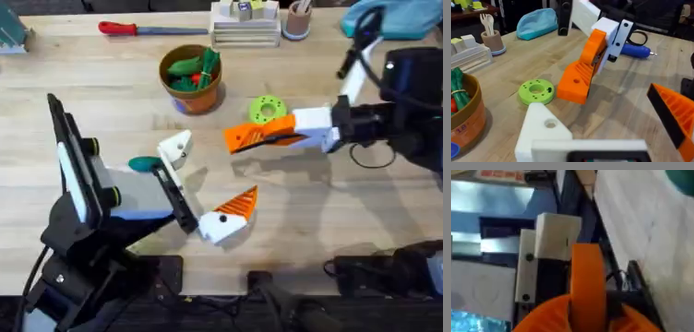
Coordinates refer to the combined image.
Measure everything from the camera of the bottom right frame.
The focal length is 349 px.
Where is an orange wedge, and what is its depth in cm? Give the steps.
Pixel: (587, 299)
Opposite edges: (570, 300), (605, 300)
Apparent span = 605 - 570 = 35 px
True span ≈ 1.9 cm
Depth = focal length × true span / apparent span = 349 × 1.9 / 35 = 18.9 cm
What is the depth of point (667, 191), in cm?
48.2
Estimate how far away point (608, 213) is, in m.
0.809
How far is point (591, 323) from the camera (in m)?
0.187
